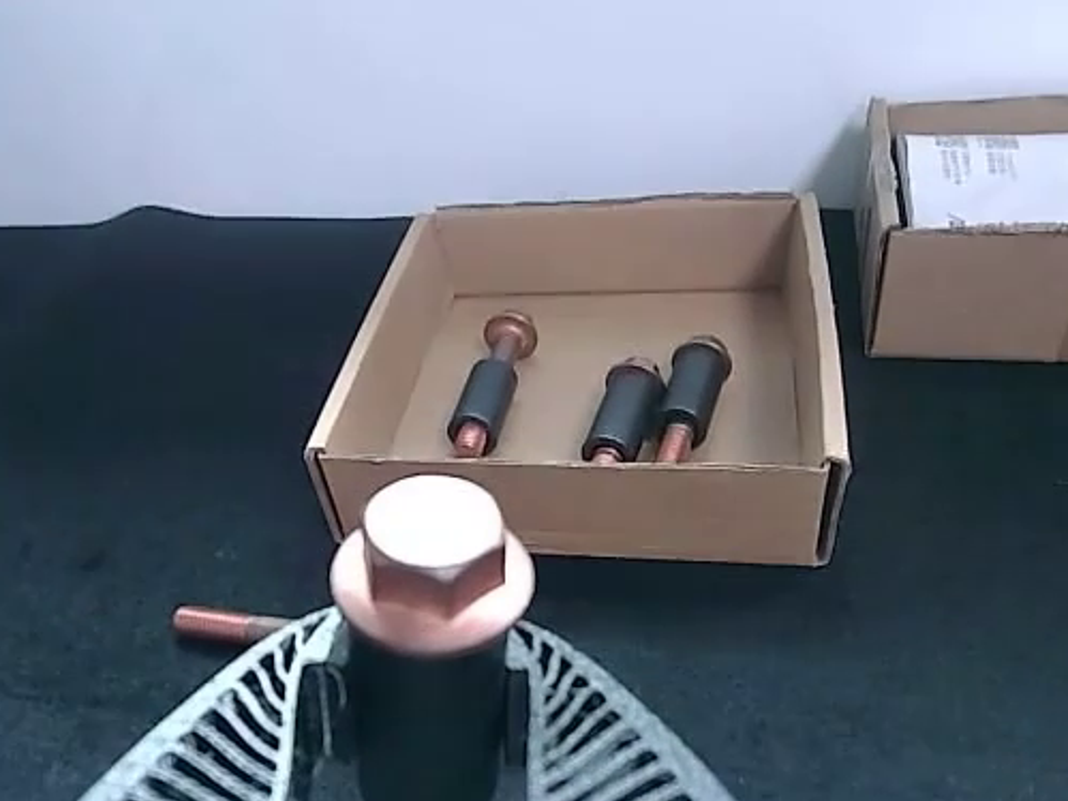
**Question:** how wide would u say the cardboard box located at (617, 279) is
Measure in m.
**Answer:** 0.154 meters

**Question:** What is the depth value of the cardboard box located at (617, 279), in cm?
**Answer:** 39.9 centimeters

